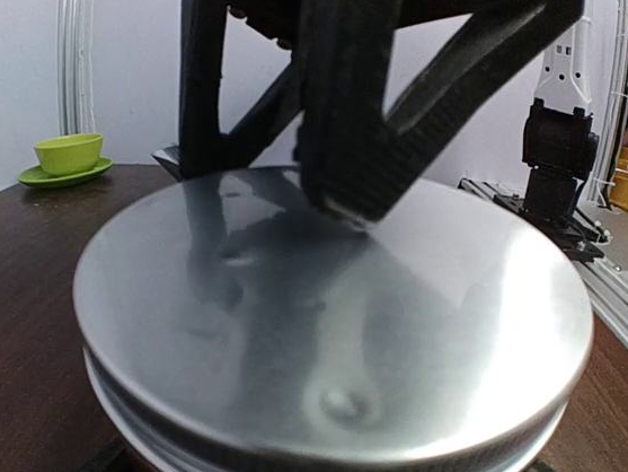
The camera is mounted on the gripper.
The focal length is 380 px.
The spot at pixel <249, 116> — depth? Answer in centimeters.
~10.7 centimeters
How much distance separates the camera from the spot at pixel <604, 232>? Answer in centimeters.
~40.6 centimeters
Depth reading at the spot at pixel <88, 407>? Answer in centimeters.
~13.7 centimeters
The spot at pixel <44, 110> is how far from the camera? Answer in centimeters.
~53.7 centimeters
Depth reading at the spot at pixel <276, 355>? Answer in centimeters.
~4.4 centimeters
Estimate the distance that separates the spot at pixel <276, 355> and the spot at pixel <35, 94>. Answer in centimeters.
~71.3 centimeters
